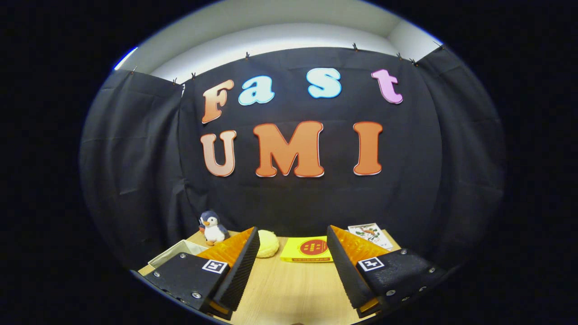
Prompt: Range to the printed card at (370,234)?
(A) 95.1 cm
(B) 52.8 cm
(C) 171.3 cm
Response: B

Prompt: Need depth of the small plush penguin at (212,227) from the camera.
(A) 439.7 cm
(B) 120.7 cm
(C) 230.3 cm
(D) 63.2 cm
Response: D

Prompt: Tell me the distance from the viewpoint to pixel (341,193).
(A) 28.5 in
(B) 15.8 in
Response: A

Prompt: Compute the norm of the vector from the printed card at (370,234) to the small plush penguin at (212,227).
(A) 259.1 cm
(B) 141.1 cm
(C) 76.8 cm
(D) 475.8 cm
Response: C

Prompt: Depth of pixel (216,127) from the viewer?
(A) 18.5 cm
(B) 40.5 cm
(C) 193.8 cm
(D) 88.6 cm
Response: D

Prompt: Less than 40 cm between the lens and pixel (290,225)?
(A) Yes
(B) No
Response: B

